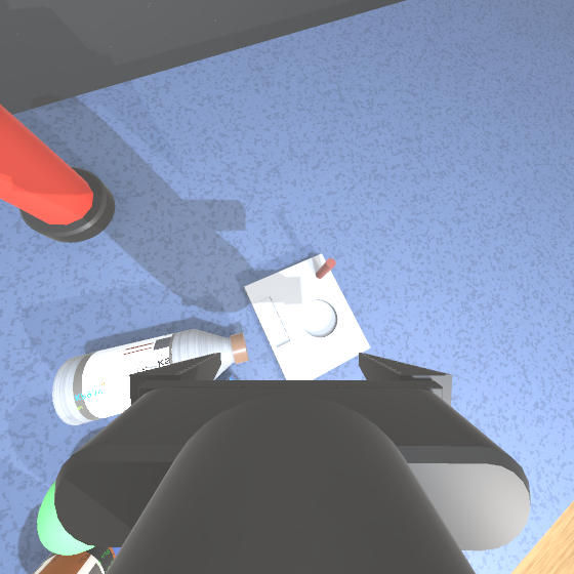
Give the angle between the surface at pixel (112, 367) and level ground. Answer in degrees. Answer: 22
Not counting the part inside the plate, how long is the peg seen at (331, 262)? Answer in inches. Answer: 1.8
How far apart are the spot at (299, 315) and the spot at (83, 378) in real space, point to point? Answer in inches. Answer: 8.2
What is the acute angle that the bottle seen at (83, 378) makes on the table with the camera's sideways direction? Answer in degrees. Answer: 14
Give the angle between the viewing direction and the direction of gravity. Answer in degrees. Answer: 15
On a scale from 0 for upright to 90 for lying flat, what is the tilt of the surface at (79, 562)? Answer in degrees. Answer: 0
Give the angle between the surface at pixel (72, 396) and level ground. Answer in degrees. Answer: 7
